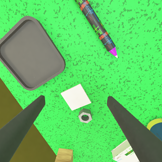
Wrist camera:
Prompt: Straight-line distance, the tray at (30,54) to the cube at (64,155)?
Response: About 12.7 inches, straight-line.

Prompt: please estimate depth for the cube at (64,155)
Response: Estimated at 11.4 inches.

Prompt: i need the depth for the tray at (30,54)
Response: Estimated at 8.1 inches.

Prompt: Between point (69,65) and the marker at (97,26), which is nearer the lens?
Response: Should be the marker at (97,26).

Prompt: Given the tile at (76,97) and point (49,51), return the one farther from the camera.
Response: The tile at (76,97), it's more distant.

